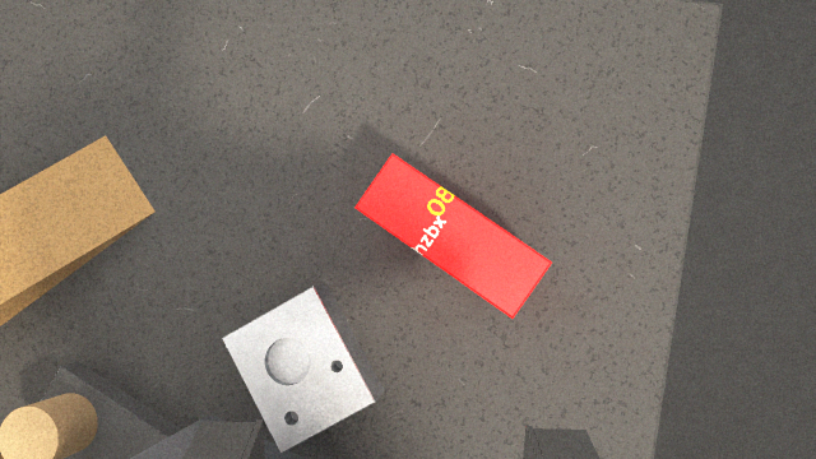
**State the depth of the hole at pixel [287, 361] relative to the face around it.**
5 mm

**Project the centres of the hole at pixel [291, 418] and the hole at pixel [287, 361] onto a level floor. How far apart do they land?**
26 mm

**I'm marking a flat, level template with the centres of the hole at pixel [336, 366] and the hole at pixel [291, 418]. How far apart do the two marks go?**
32 mm

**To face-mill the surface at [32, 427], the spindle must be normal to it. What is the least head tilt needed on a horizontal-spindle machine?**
90°

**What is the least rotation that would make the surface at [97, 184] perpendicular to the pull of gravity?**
16°

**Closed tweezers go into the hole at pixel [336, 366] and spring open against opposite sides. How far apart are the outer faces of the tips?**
6 mm

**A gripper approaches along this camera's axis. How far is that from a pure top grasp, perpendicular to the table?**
7°

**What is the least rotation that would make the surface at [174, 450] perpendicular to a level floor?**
0°

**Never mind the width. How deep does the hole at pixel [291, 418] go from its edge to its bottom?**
9 mm

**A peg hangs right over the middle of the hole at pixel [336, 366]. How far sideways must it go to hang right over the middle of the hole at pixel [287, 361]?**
24 mm

